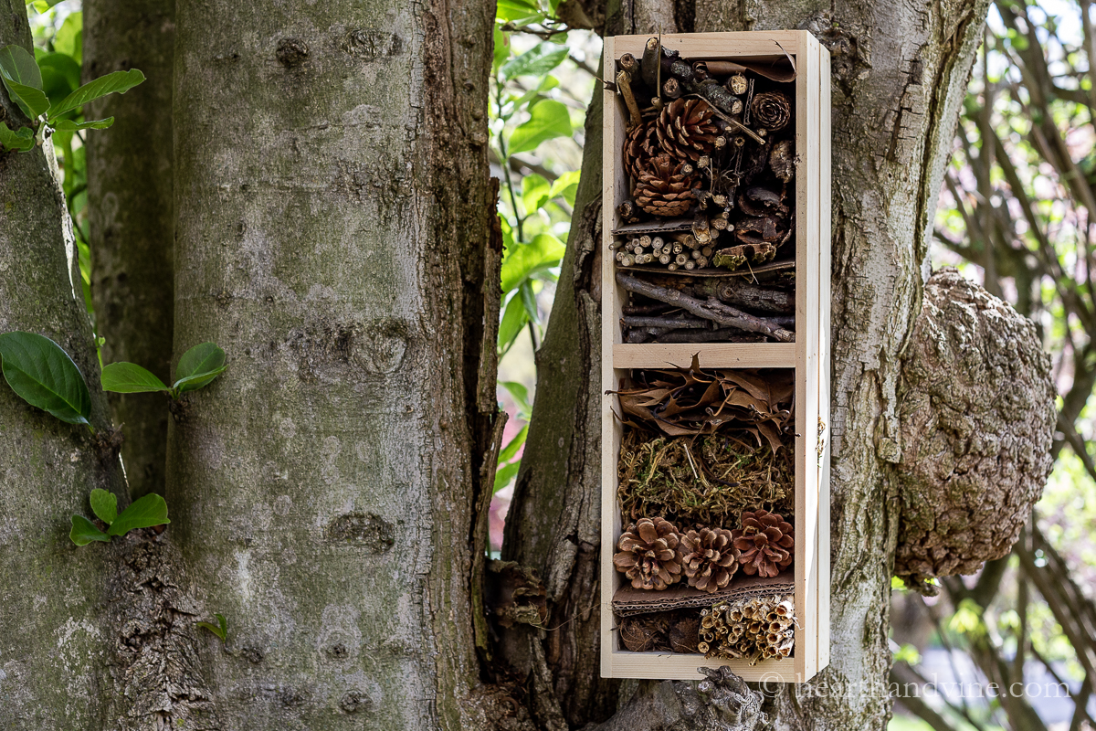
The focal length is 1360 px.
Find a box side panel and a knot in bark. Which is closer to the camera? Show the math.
Box side panel: at (807, 353), depth: about 74.1 cm
Knot in bark: at (969, 432), depth: about 83.5 cm
Compare the depths: 74.1 < 83.5
Closer: box side panel
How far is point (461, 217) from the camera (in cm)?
79.0
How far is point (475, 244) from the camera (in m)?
0.799
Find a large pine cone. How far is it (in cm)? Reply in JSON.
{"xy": [648, 555], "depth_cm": 75.0}
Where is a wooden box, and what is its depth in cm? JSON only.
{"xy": [741, 355], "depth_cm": 74.7}
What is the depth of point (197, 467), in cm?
75.4
